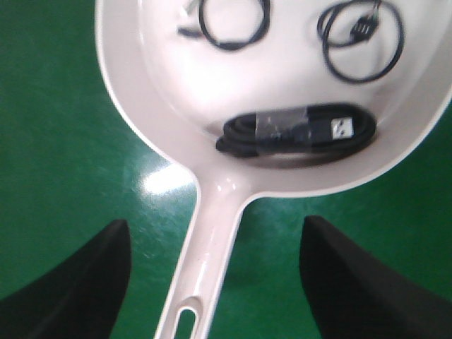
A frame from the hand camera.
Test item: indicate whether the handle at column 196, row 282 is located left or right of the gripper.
left

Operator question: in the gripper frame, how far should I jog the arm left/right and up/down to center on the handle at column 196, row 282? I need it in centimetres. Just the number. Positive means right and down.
-1.1, 8.4

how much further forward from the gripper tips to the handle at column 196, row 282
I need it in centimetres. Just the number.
7.3

